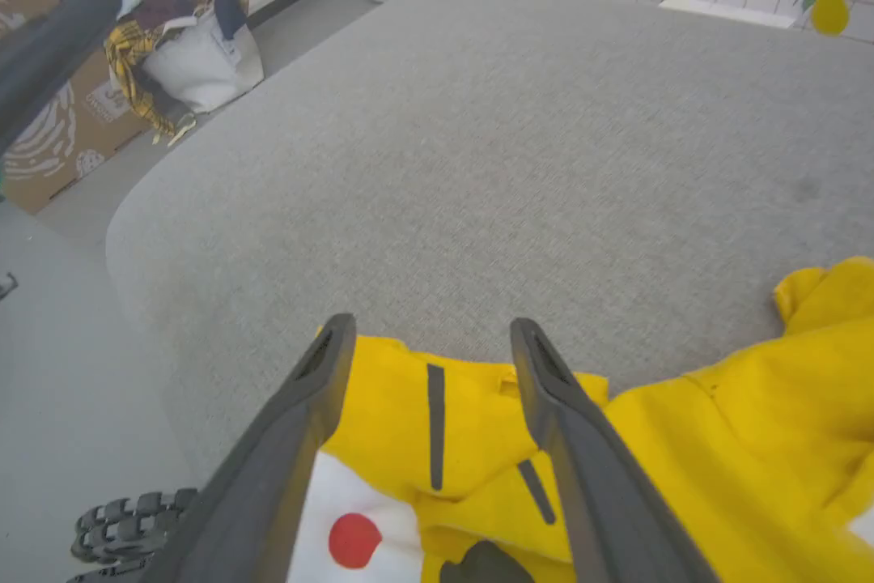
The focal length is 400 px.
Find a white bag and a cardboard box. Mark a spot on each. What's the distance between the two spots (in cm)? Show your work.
White bag: at (207, 67), depth ≈ 122.5 cm
Cardboard box: at (84, 124), depth ≈ 126.2 cm
Difference in the image plane ≈ 45.7 cm
Depth difference = 126.2 - 122.5 = 3.7 cm
Straight-line distance = sqrt(difference in the image plane^2 + depth difference^2) = sqrt(45.7^2 + 3.7^2) = 45.8 cm
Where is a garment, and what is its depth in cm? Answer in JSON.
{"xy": [764, 438], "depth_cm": 11.8}
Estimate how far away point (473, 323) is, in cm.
19.4
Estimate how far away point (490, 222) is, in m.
0.224
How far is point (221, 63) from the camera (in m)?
1.234
